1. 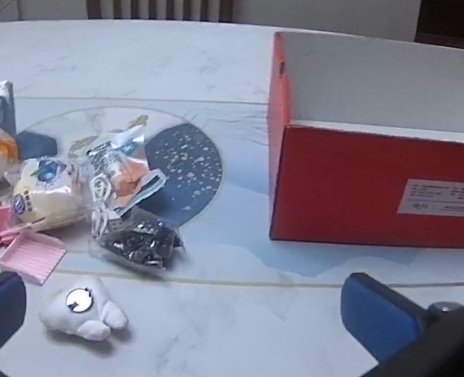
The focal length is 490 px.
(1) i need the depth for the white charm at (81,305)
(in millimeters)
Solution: 314 millimetres
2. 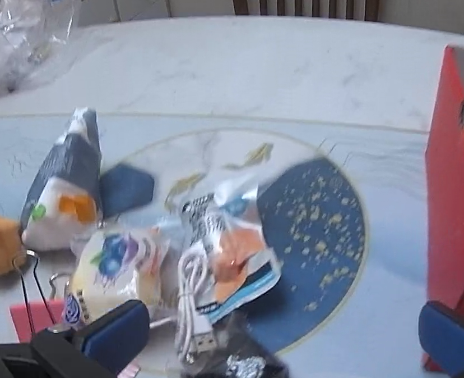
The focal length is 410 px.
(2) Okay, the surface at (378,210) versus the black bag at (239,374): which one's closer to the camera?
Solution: the black bag at (239,374)
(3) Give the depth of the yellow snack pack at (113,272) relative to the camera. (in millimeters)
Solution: 238 millimetres
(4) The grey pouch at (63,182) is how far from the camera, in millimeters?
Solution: 288 millimetres
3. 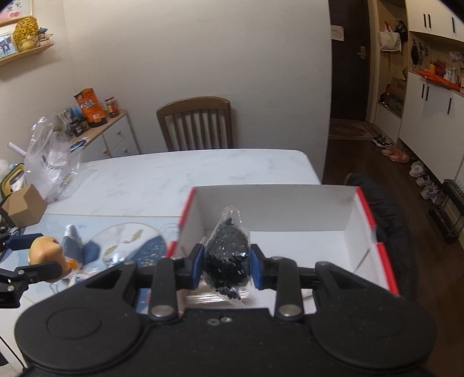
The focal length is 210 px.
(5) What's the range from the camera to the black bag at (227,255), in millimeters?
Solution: 135 millimetres
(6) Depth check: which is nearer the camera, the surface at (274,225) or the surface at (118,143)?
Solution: the surface at (274,225)
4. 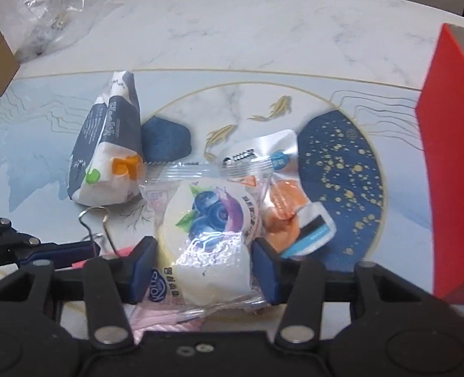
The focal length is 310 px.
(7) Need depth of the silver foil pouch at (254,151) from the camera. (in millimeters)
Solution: 254 millimetres
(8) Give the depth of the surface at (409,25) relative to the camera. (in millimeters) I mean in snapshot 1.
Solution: 1467 millimetres
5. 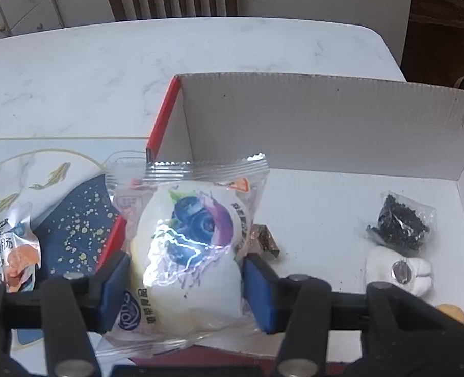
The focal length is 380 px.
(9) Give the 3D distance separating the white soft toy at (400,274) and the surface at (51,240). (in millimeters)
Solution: 310 millimetres
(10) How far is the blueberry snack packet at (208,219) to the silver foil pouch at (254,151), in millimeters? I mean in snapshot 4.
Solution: 124 millimetres
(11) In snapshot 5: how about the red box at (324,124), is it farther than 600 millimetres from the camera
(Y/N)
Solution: N
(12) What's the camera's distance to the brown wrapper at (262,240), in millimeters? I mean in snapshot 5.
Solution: 287 millimetres
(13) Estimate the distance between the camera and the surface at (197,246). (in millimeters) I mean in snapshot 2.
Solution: 292 millimetres
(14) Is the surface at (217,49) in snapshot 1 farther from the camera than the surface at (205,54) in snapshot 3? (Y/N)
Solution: N
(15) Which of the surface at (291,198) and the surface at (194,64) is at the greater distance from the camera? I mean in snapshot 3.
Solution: the surface at (194,64)
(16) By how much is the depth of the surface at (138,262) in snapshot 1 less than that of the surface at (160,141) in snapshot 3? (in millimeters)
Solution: 1034 millimetres
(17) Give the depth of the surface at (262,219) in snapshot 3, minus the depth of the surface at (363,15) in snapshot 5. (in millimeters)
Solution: -786 millimetres
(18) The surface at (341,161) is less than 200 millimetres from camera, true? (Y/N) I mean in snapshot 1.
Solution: N
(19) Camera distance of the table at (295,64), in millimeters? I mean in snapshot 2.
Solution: 505 millimetres
